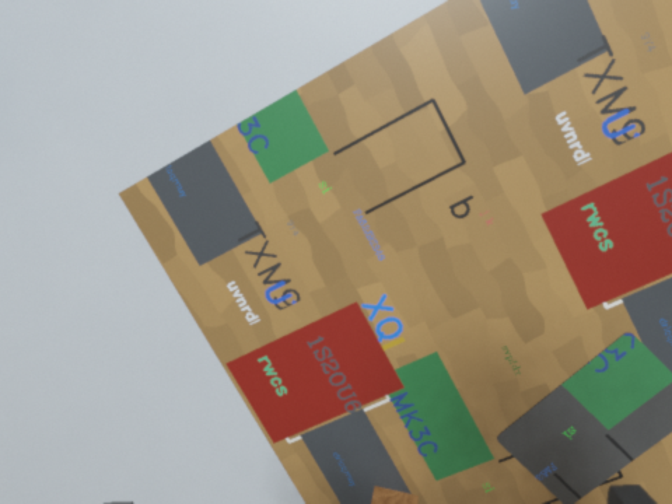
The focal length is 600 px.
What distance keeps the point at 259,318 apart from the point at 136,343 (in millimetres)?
72

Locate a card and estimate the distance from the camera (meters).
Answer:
(599, 420), 0.292 meters

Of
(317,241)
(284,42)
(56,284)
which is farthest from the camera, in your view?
(56,284)

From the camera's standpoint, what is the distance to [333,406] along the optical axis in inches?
12.53

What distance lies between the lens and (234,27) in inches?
11.03

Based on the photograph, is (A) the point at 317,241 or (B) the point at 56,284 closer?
(A) the point at 317,241

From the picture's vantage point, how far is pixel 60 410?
1.153 feet

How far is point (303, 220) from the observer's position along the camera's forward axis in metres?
0.296

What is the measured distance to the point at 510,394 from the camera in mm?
298

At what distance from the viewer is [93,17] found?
292 mm

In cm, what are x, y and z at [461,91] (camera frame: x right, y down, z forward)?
(5.6, -7.2, 26.8)

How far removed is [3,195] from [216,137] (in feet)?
0.401

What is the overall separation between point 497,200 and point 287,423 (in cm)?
16.1

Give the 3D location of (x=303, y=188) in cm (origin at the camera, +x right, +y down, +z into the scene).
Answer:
(-1.6, -3.1, 29.2)

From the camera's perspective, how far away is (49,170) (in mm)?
315

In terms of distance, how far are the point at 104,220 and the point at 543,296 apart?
22.4cm

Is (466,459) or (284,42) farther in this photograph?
(466,459)

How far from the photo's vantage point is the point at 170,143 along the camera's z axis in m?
0.300
